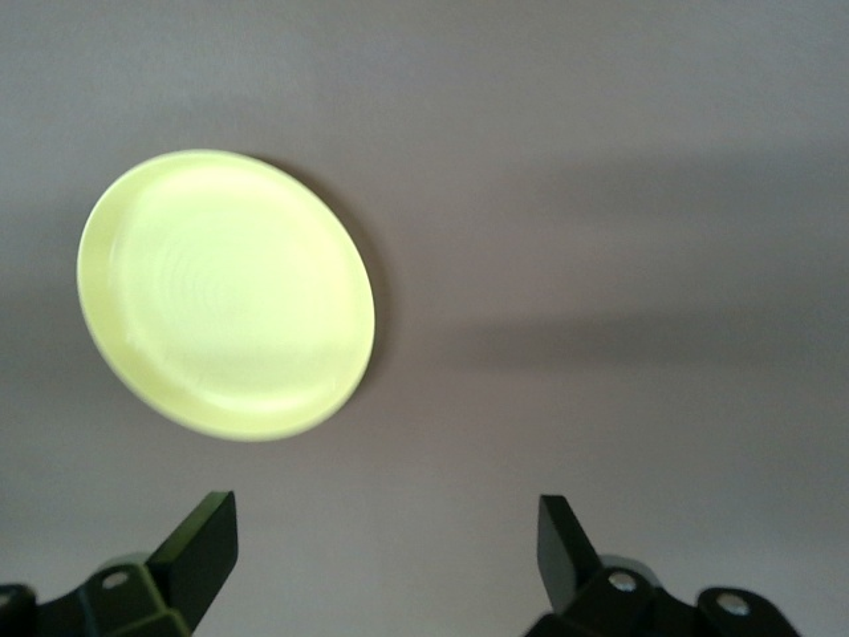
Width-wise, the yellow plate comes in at 19.1 centimetres.
